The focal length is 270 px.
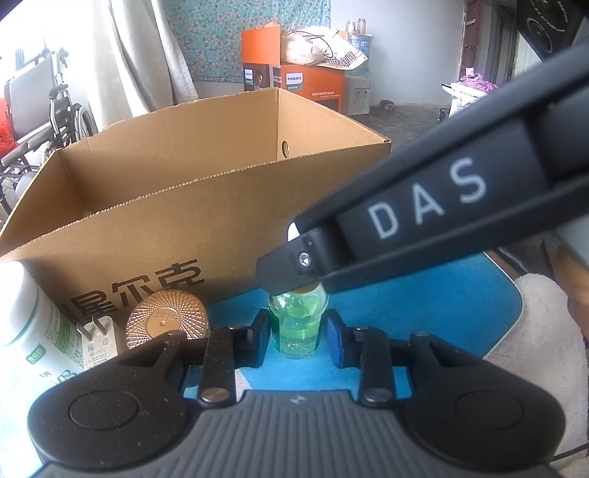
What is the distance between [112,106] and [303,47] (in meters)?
0.961

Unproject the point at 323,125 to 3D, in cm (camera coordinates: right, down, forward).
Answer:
(2.8, -13.2, 26.7)

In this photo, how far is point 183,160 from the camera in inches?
12.92

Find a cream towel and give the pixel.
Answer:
[534, 331]

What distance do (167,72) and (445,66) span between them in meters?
3.243

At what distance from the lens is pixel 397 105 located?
255.6 centimetres

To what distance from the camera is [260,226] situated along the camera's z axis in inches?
7.08

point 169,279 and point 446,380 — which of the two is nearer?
point 446,380

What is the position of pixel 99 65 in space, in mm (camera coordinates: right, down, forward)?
(-855, -805, 745)

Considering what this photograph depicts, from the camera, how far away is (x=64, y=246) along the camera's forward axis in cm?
11.5

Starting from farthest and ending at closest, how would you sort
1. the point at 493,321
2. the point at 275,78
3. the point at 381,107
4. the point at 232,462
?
the point at 381,107 > the point at 275,78 > the point at 493,321 > the point at 232,462

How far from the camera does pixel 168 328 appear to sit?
15.5 cm

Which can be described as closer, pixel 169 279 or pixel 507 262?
pixel 169 279

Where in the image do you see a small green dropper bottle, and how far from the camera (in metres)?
[297, 324], 0.131 metres

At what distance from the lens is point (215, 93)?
1.702m

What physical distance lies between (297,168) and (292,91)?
53.02 inches

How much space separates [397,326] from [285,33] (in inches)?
57.28

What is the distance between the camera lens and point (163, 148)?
12.03 inches

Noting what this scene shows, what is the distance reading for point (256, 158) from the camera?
0.380 m
